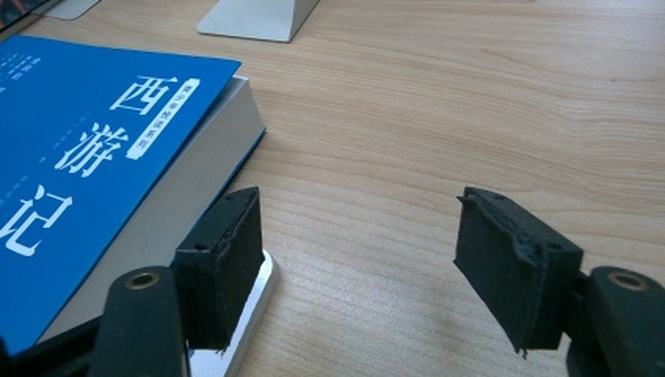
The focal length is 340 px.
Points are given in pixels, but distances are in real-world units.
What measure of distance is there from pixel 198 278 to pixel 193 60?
0.421 ft

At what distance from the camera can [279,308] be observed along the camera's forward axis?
0.451ft

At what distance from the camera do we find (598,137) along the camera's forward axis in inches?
6.25

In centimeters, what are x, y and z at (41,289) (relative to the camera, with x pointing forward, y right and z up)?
(10.5, -9.0, -3.1)

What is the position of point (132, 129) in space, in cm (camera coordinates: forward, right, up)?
(13.9, -8.2, 2.4)

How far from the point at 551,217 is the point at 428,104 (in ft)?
0.270

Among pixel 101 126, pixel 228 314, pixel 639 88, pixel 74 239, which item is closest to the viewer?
pixel 228 314

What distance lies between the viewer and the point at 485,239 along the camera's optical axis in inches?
3.37

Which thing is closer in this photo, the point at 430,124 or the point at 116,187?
the point at 116,187

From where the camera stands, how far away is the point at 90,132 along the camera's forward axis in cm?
14.2

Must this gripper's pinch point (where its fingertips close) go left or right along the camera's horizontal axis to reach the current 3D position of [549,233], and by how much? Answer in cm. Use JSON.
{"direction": "right", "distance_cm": 3.7}

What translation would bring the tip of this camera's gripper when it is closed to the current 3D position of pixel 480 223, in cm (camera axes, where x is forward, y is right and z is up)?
(-2.5, 3.0, -0.3)

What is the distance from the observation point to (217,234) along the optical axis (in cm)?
7.1

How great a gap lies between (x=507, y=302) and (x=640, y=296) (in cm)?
2.4

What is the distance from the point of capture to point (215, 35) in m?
0.254

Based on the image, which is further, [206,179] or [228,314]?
[206,179]

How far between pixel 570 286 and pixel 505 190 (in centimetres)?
9.1

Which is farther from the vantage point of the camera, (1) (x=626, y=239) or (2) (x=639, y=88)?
(2) (x=639, y=88)

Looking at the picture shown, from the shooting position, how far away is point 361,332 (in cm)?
12.8

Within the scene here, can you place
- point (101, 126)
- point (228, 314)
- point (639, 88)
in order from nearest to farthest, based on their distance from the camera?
point (228, 314) < point (101, 126) < point (639, 88)

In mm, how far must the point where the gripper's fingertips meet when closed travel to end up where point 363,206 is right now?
45

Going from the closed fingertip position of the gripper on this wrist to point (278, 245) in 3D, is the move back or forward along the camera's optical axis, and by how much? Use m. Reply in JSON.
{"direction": "forward", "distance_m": 0.040}

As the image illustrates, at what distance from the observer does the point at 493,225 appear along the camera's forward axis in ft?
0.269

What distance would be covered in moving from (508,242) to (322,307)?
8.2 centimetres

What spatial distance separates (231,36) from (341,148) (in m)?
0.139

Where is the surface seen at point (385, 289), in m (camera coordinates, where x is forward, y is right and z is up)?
(0.136, 0.021, -0.040)

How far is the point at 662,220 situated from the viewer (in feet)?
0.441
